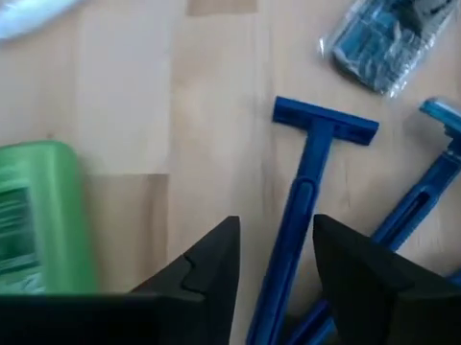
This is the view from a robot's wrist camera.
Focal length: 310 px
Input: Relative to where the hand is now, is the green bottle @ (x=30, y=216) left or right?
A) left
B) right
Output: A
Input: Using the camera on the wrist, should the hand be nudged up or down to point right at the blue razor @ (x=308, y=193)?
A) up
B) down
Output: A
